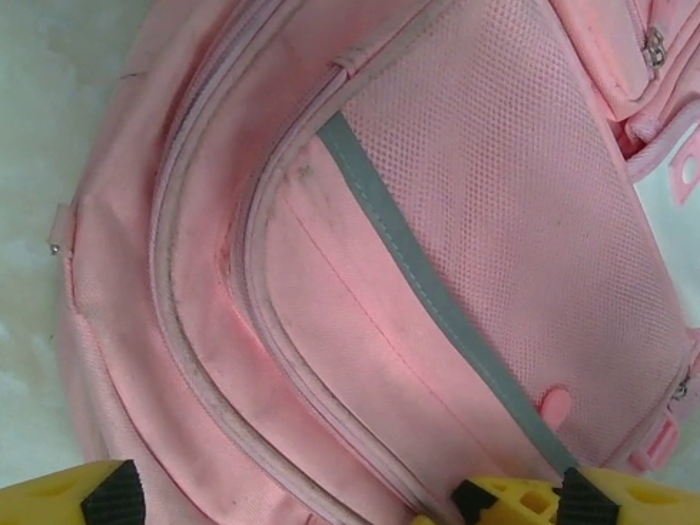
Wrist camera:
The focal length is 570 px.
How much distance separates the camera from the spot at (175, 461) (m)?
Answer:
0.175 m
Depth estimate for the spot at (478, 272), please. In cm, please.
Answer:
21.5 cm
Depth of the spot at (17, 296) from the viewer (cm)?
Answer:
22.1 cm
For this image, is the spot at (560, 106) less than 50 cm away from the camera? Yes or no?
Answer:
Yes
